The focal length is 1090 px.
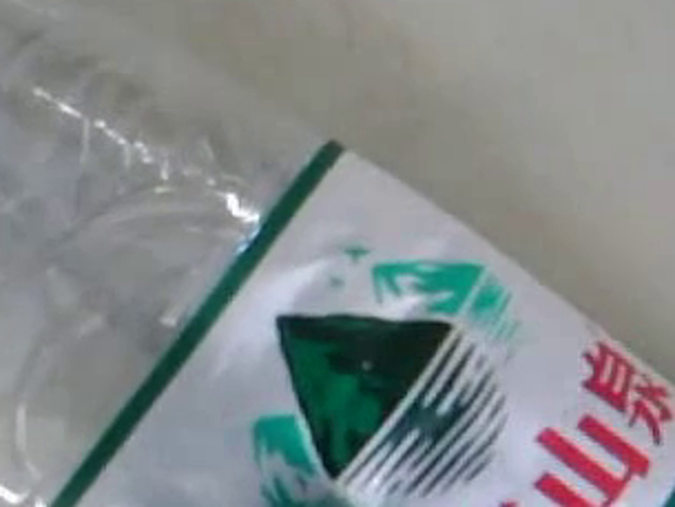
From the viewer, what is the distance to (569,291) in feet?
0.50

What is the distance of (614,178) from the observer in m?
0.15

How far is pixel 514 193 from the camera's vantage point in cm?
15.1

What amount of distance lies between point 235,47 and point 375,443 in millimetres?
60

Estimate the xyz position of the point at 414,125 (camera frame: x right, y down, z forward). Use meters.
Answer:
(0.011, -0.018, 0.152)

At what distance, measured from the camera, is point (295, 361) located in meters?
0.13

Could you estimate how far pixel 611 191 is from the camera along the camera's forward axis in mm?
148

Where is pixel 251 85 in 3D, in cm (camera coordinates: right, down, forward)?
(-1.2, -2.4, 15.5)

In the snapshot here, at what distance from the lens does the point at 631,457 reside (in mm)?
136

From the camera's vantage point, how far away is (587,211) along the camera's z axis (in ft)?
0.49

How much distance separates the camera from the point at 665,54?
0.14 meters

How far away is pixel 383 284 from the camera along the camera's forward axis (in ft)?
0.44

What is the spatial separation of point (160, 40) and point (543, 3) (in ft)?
0.17

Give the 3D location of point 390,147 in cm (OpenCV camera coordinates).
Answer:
(0.7, -1.5, 15.3)

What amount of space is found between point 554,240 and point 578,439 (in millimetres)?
30

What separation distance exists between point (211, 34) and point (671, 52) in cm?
6.2
